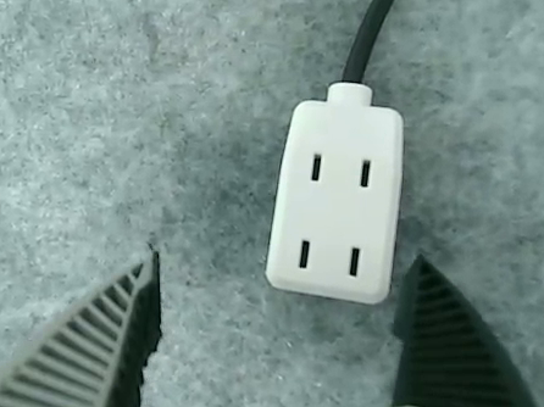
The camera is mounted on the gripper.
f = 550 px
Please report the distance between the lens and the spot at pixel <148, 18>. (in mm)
165 millimetres
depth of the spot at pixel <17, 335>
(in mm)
167 millimetres
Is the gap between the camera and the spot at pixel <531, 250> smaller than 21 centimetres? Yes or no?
yes
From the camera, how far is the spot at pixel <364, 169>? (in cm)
13.7 centimetres
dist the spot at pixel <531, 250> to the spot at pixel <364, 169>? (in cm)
5.1 centimetres
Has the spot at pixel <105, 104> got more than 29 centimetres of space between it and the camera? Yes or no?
no
